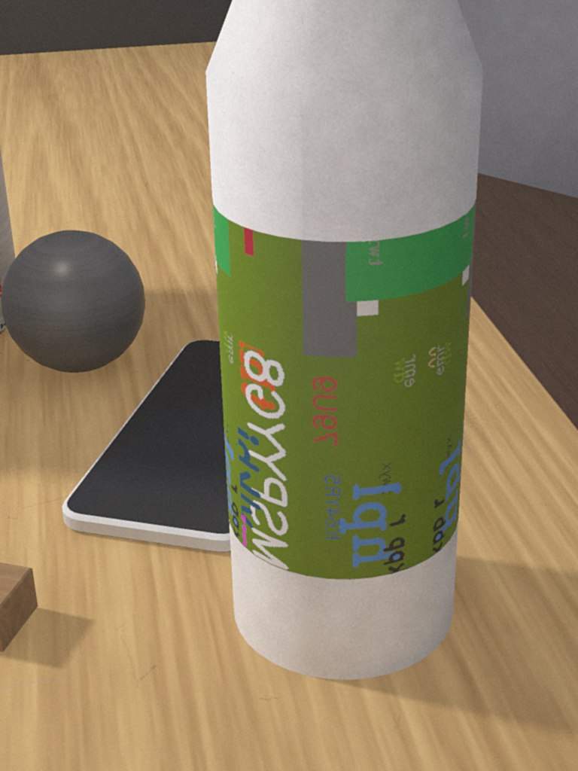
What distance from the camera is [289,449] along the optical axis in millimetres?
355

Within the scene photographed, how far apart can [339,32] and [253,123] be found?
0.032 m

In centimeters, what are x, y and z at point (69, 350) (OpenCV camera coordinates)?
(-9.9, -1.6, 55.0)

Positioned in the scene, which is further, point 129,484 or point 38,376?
point 38,376

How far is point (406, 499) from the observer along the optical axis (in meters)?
0.363

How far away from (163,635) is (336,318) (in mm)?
142

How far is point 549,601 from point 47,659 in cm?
17.2

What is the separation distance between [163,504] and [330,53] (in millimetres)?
217

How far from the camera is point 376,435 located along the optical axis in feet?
1.144

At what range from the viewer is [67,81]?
1.067 m

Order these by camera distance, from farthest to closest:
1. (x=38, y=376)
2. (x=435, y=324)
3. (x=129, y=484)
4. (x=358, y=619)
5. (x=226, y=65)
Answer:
(x=38, y=376), (x=129, y=484), (x=358, y=619), (x=435, y=324), (x=226, y=65)

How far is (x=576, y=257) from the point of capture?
8.214 feet

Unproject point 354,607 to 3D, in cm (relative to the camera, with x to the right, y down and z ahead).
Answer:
(2.0, 6.9, 37.7)

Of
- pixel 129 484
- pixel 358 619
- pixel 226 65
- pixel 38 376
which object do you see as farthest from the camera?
pixel 38 376

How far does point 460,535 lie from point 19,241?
1.260ft

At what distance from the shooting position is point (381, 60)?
303mm

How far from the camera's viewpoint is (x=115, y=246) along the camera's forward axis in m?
0.566

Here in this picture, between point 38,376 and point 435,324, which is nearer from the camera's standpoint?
point 435,324

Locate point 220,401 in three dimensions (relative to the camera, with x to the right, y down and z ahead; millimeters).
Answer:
(-30, 7, 537)

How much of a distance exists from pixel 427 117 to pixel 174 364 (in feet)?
0.922

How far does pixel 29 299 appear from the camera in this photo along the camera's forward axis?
21.40 inches

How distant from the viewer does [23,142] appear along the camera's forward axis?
91.1cm
